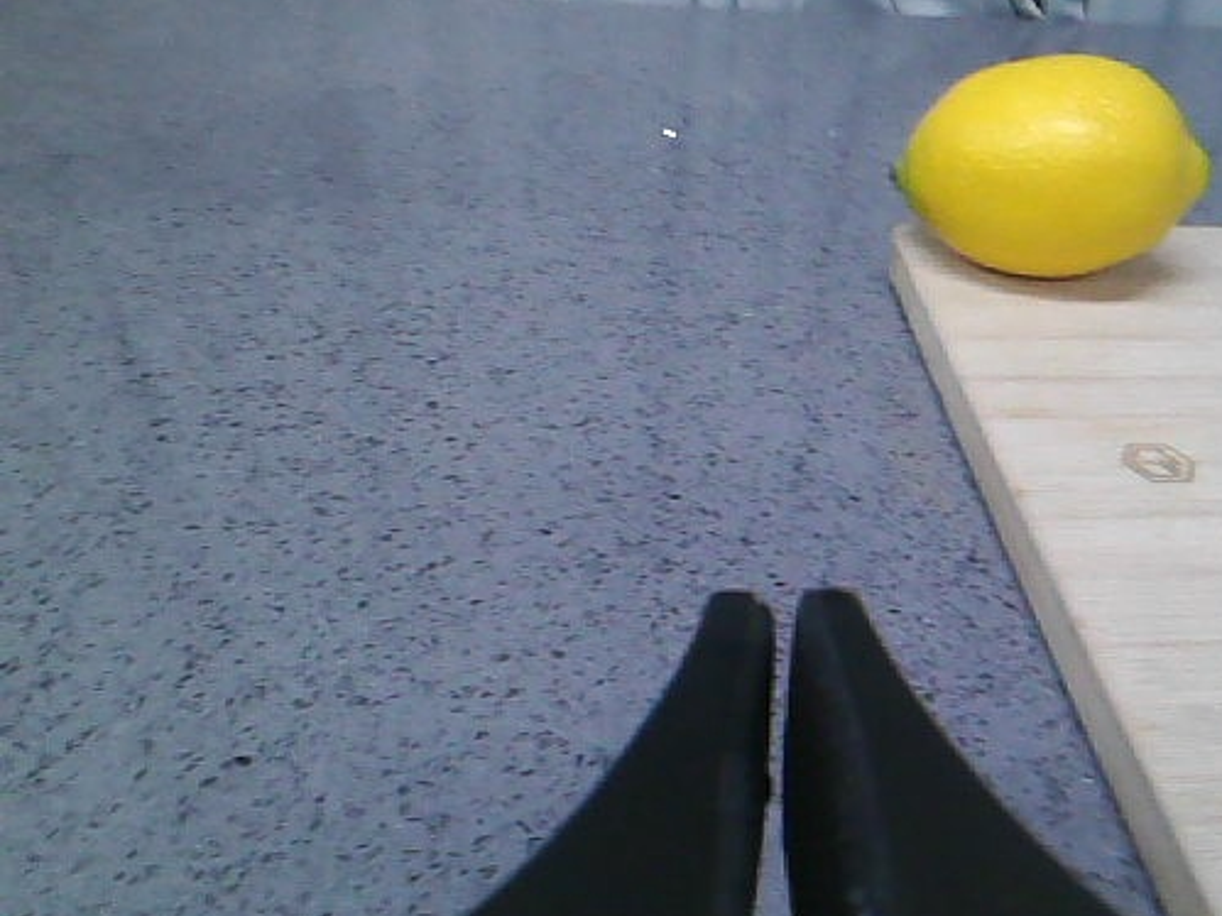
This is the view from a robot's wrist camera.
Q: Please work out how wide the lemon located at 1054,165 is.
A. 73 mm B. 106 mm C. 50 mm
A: A.
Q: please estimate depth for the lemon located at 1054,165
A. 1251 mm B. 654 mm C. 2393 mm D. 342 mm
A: D.
